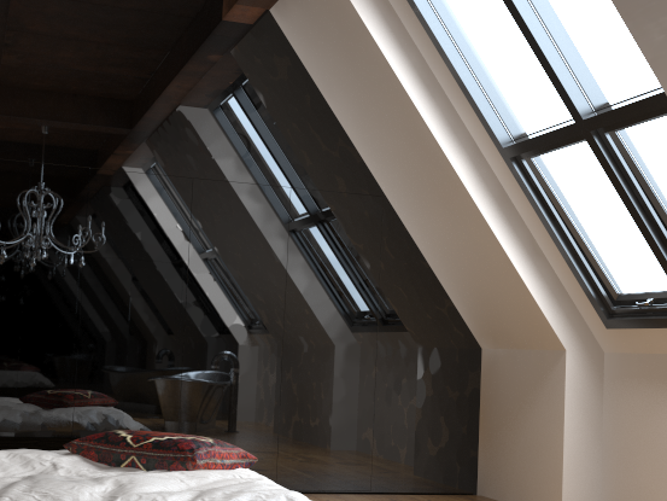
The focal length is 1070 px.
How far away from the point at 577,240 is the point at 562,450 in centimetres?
127

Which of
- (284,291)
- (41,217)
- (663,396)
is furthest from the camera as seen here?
(284,291)

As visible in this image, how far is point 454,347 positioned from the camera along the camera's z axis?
7.42m

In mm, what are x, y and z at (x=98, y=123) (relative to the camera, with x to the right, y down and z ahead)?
(-1485, -799, 6722)

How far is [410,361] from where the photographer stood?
23.9 feet

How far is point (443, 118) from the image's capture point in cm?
630

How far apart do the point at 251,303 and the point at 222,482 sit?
288 cm

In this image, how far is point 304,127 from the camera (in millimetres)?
7177

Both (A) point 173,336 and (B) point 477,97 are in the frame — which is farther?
(A) point 173,336

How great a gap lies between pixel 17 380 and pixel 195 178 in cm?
169

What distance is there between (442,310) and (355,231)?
0.83m

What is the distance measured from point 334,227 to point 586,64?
2451 millimetres

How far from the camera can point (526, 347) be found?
22.6ft

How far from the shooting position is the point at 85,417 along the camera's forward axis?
6.55 m

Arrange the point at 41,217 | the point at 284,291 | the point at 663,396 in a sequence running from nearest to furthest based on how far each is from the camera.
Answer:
the point at 663,396 → the point at 41,217 → the point at 284,291

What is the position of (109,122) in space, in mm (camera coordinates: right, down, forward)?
(-1421, -809, 6746)

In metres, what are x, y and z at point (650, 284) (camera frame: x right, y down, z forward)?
(1.73, 0.18, 5.88)

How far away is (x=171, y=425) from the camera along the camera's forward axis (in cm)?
672

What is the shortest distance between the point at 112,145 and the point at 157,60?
0.63m

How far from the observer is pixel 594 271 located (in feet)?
20.4

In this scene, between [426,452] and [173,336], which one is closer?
[173,336]

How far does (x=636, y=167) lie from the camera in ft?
17.5
